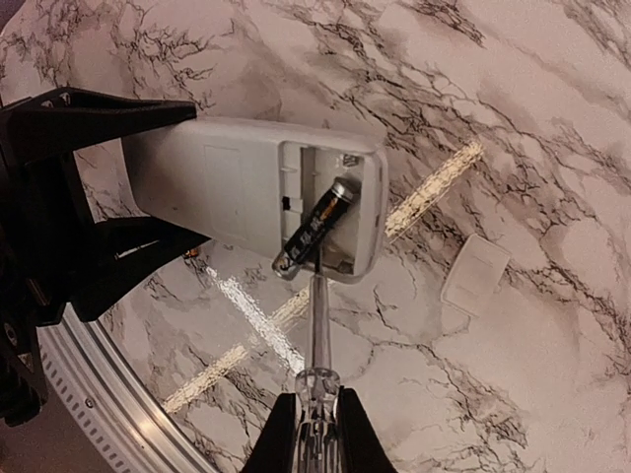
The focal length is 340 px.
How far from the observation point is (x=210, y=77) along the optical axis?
23.8 cm

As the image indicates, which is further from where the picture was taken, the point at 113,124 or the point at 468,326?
the point at 468,326

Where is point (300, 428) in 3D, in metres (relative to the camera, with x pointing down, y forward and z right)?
(0.050, 0.078, -0.002)

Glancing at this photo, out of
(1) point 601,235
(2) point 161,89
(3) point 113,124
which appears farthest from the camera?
(2) point 161,89

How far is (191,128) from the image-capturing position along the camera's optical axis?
12.3cm

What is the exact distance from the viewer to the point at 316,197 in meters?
0.119

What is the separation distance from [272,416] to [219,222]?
0.084 m

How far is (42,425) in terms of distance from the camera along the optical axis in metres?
0.279

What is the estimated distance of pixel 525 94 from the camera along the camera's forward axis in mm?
195

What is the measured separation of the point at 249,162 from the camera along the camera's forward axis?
0.381 ft

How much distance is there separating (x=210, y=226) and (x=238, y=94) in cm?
13.6

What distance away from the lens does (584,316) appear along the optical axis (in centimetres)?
18.6

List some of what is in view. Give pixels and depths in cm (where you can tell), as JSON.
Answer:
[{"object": "clear-handled screwdriver", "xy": [318, 325]}, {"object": "remote", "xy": [237, 182], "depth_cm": 12.3}]

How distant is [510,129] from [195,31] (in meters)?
0.258

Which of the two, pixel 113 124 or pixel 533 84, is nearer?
pixel 113 124

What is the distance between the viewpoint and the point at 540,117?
0.193 meters

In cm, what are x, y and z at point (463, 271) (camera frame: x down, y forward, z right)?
(2.4, 20.3, 10.1)

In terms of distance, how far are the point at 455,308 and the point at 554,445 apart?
16.0 cm
